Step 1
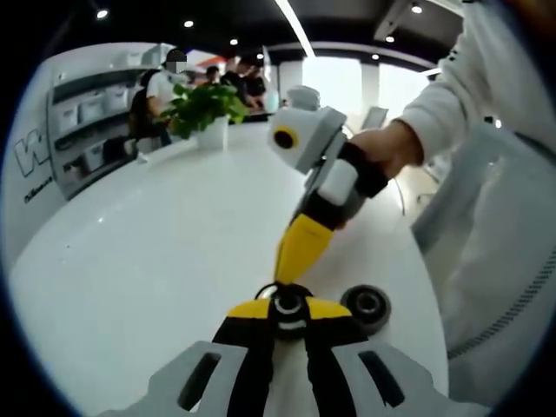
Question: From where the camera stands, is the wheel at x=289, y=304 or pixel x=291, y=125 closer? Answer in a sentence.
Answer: The wheel at x=289, y=304 is closer.

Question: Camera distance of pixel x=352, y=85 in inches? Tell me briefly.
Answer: About 155 in.

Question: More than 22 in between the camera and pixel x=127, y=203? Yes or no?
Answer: no

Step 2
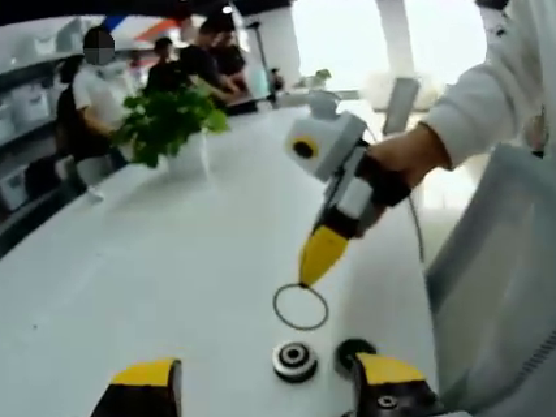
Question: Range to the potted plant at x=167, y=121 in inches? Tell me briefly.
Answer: Approximately 28 in.

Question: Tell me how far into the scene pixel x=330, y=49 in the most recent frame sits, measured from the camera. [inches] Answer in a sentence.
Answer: It's roughly 178 in from the lens.

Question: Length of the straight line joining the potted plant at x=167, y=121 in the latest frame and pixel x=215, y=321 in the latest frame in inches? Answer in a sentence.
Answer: It comes to 24 in.

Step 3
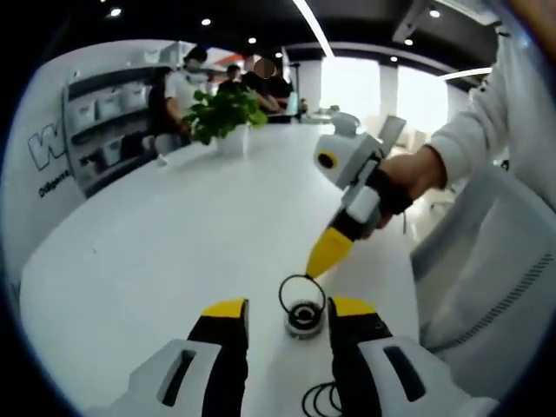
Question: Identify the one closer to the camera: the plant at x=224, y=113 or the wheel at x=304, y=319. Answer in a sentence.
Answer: The wheel is the nearer one.

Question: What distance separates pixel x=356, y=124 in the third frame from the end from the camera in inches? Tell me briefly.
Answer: About 175 in.

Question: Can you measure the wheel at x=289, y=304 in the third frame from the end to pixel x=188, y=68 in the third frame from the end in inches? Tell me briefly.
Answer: About 121 in.

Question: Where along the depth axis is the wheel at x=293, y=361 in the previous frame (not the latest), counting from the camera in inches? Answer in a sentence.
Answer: The depth is 9 in.

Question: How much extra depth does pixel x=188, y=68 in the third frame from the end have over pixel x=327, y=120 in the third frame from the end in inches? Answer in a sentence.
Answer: The gap is 65 in.

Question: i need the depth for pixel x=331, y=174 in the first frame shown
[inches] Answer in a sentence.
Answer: That's 5 in.

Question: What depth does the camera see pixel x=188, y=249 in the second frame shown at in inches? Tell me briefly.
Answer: Roughly 18 in.

